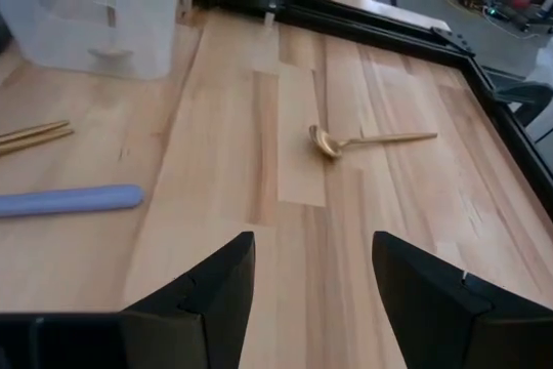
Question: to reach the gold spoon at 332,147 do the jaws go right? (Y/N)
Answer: Y

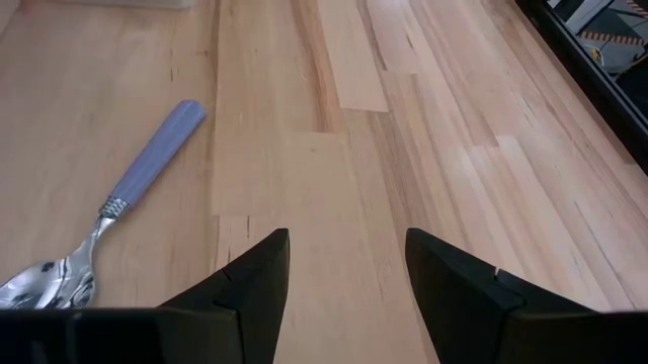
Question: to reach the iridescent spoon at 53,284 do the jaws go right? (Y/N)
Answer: N

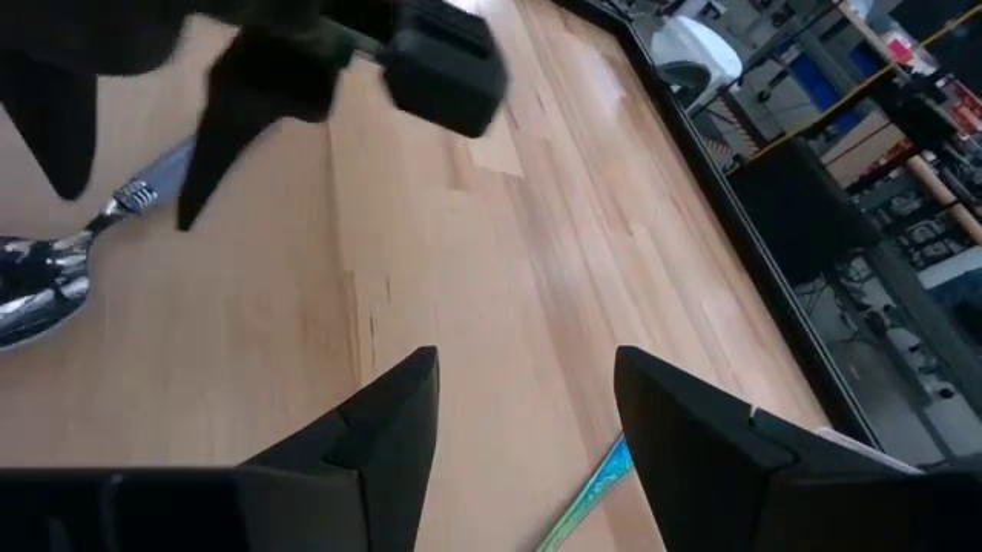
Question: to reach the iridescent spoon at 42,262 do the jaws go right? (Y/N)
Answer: N

